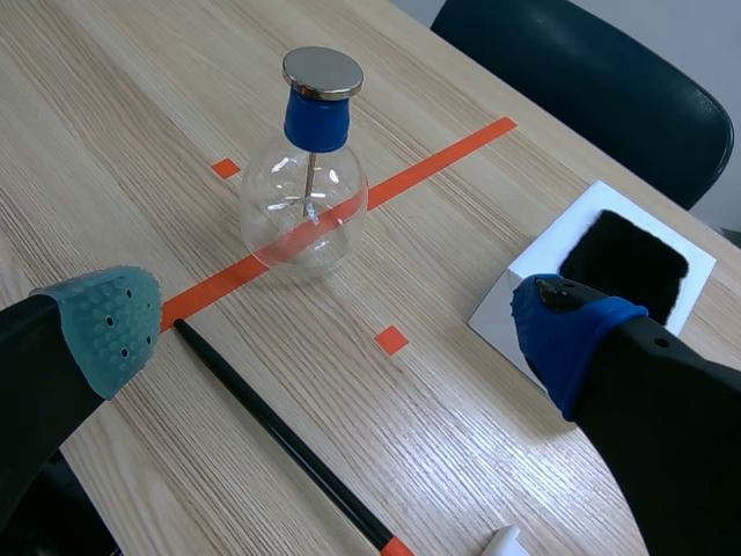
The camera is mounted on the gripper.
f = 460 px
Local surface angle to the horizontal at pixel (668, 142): 53°
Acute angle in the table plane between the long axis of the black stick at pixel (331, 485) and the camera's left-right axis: 44°
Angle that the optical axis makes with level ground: 54°
